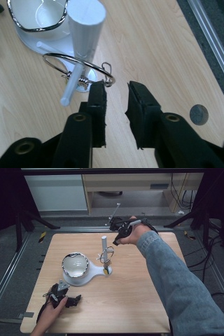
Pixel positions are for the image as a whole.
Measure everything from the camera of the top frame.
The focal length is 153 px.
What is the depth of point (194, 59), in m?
0.370
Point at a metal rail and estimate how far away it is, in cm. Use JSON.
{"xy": [221, 59], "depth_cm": 104.5}
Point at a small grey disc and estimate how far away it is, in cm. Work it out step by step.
Pixel: (199, 114)
Edges: (199, 104), (199, 125)
Apparent size = 125 - 104 = 21 px
Actual size: about 4.9 cm
Distance from the camera = focal length * actual size / apparent size = 153 * 4.9 / 21 = 35.7 cm
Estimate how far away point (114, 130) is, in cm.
32.7
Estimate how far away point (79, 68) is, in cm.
13.3
